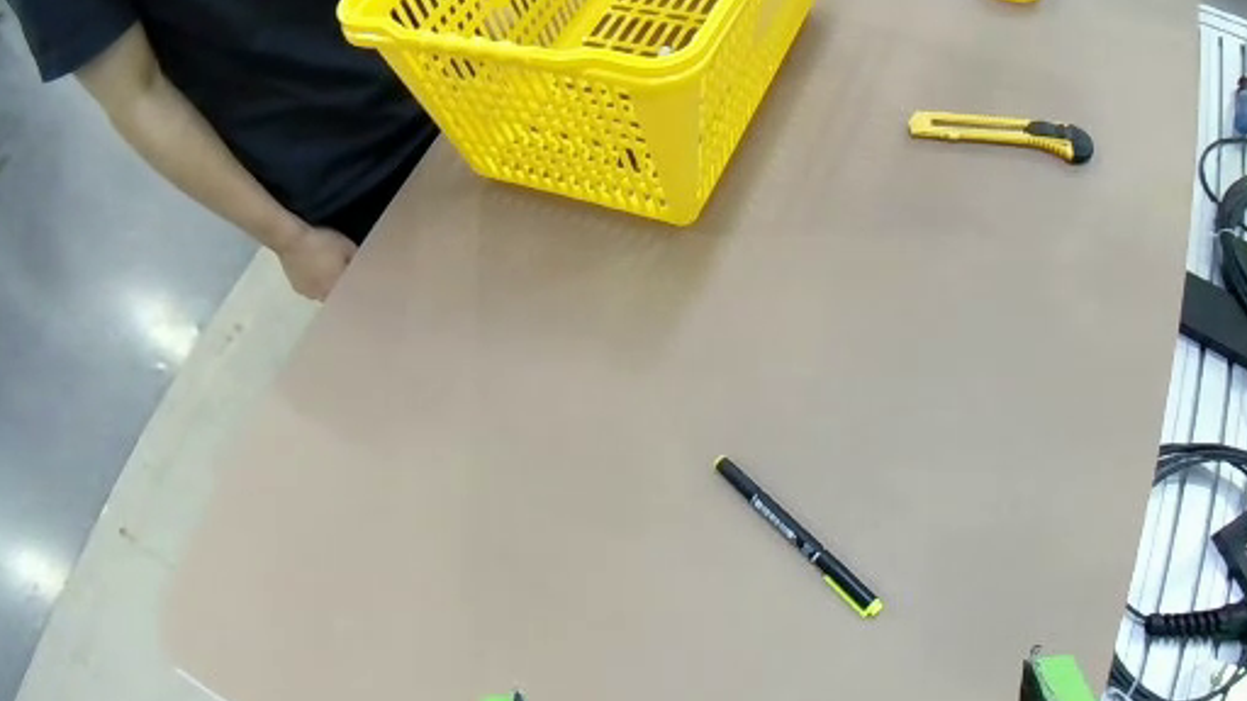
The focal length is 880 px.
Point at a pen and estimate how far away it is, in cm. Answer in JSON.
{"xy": [780, 519], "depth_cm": 51.7}
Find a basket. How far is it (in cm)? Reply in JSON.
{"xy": [590, 15], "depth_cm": 72.2}
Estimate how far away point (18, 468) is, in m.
1.67
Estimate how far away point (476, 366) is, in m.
0.59
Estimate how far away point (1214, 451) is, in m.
0.64
